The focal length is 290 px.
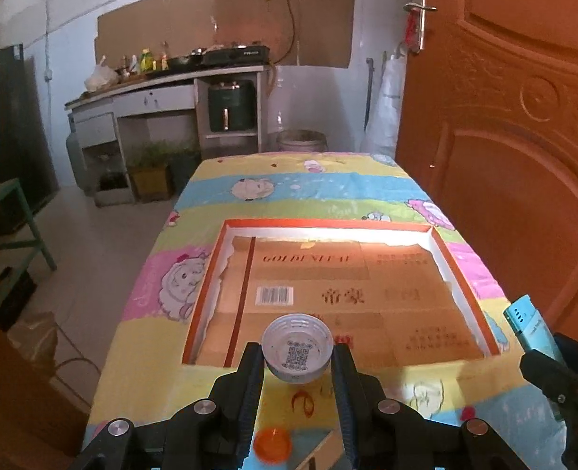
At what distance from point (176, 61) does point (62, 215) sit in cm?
135.0

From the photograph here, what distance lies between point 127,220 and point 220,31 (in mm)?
1343

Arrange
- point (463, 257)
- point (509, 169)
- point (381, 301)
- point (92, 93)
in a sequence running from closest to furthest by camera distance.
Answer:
point (381, 301), point (463, 257), point (509, 169), point (92, 93)

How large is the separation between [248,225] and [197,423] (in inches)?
13.74

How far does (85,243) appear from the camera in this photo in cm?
137.3

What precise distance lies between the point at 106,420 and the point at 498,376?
39.6 cm

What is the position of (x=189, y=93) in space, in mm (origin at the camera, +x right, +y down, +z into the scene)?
(-516, -748, 1330)

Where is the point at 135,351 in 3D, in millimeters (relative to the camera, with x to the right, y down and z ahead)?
(-163, 116, 258)

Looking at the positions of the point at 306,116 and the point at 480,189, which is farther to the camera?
the point at 306,116

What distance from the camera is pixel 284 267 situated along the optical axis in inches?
14.25

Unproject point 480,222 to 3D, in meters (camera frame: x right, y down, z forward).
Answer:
(0.450, -0.045, 0.584)

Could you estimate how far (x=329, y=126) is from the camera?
1.92 metres

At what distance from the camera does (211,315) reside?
294 millimetres

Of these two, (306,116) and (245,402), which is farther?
(306,116)

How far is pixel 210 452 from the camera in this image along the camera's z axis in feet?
0.18

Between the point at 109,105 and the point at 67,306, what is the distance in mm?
1090

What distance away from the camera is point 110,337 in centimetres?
88.3

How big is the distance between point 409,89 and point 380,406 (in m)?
0.85

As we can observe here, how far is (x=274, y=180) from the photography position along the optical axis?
591 mm

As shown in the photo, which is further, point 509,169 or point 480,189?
point 480,189

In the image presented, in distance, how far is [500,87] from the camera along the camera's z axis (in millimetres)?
434

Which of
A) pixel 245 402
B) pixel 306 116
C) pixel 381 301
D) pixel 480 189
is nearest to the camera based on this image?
pixel 245 402

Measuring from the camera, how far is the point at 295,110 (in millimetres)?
1854
